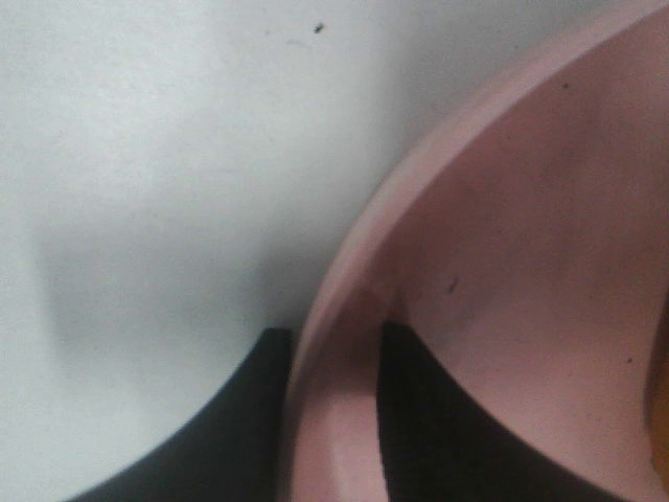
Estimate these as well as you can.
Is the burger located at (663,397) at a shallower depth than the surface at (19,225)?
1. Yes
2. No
2
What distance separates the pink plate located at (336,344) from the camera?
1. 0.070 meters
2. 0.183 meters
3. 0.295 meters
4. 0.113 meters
4
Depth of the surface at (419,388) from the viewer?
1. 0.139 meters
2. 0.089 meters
2
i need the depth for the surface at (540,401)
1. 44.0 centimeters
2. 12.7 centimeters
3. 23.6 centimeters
2
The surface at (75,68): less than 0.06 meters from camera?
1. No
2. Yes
1
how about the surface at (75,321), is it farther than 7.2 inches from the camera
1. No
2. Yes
1
